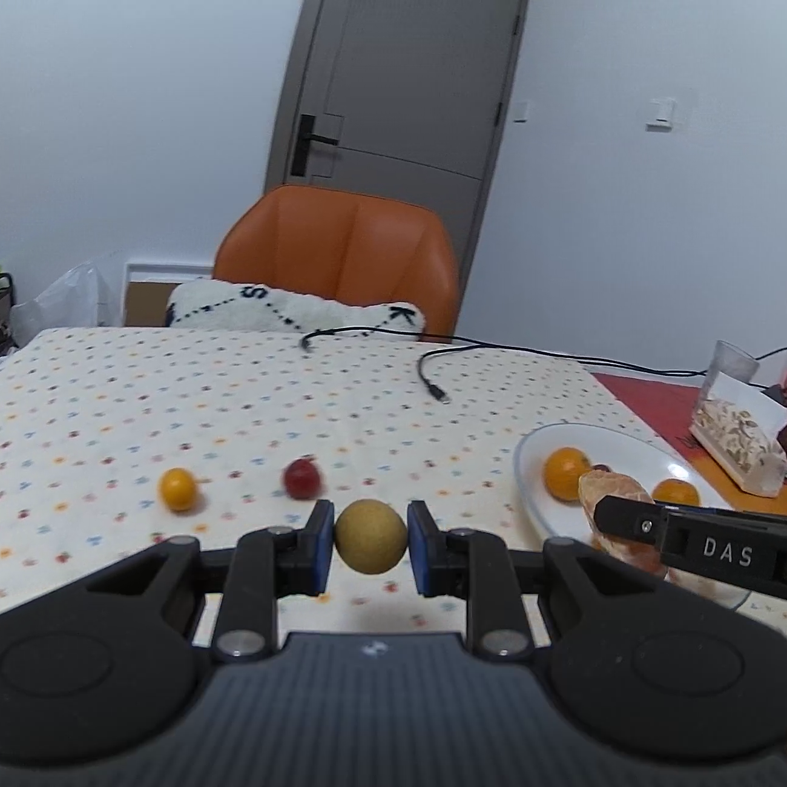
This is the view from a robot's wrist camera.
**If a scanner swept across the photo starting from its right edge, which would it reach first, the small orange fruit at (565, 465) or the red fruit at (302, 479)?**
the small orange fruit

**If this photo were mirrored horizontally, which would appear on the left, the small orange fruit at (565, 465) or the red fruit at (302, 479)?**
the small orange fruit

